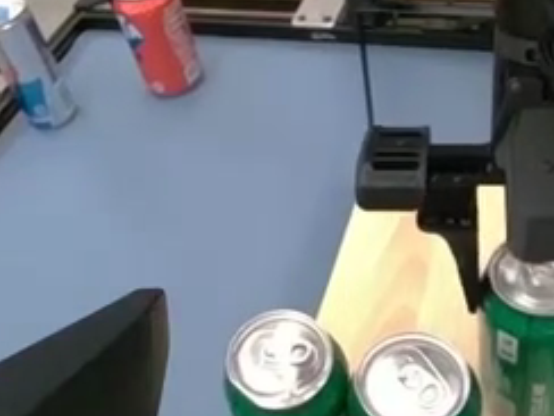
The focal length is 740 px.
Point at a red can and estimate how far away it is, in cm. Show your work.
Position in the image: (153, 19)
Opposite edges: (130, 42), (188, 23)
Apparent size = sqrt((188 - 130)^2 + (42 - 23)^2) = 61 px
True size ≈ 6.3 cm
Distance = focal length * true size / apparent size = 740 * 6.3 / 61 = 76.4 cm
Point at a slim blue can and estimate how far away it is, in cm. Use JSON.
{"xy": [5, 23], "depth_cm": 71.4}
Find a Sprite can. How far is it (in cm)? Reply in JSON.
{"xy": [289, 383], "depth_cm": 35.0}
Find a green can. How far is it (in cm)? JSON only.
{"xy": [414, 412], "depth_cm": 33.7}
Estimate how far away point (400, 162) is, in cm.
34.5
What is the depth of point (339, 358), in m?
0.371
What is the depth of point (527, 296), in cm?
37.1
